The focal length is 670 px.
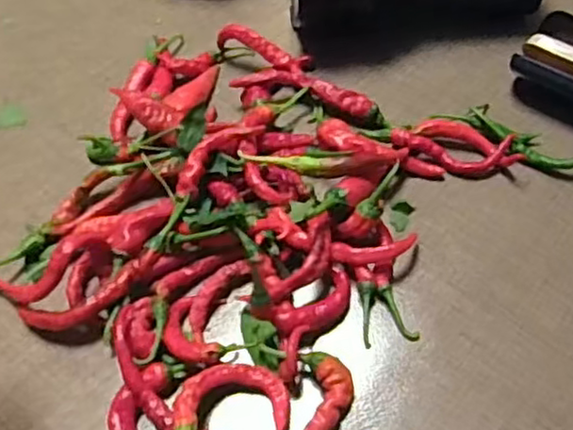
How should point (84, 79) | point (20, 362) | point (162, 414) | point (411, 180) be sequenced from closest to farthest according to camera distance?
point (162, 414)
point (20, 362)
point (411, 180)
point (84, 79)

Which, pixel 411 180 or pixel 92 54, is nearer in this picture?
pixel 411 180

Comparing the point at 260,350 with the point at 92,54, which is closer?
the point at 260,350

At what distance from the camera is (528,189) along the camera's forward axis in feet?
1.54

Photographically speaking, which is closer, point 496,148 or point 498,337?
point 498,337

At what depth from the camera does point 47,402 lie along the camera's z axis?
41.7 centimetres

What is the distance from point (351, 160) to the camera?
0.44 m

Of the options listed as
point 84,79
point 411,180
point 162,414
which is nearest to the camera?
point 162,414

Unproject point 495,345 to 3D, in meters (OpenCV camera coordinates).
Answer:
(0.131, 0.082, 0.405)

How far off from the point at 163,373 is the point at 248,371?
0.05 m

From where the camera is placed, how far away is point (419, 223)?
0.46m

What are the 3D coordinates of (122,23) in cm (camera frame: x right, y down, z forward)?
(-13.4, -16.4, 61.0)

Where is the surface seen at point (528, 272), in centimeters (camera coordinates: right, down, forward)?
(16.2, 3.9, 42.8)

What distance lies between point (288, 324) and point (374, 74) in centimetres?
24.6

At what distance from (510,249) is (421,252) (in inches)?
2.42

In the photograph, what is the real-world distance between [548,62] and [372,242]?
0.669 feet

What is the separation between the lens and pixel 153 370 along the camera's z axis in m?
0.41

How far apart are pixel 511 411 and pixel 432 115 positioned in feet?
0.77

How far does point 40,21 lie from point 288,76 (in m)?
0.23

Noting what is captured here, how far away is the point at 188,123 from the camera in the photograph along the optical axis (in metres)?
0.47

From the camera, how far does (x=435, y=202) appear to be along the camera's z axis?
469mm

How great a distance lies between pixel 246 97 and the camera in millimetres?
527

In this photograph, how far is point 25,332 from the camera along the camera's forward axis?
1.466 ft
